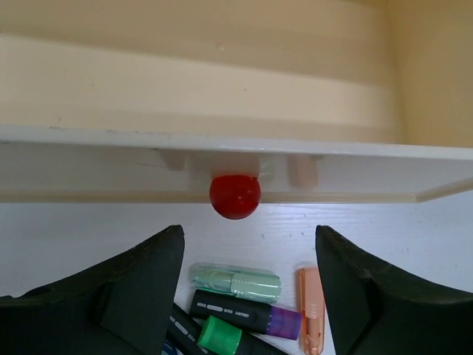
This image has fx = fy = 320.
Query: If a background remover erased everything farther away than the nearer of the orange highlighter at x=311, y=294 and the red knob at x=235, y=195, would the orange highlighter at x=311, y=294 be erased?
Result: Yes.
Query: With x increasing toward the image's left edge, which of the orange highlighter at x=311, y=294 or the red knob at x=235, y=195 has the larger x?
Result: The red knob.
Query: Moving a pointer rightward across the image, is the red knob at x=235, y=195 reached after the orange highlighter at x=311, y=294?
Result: No.
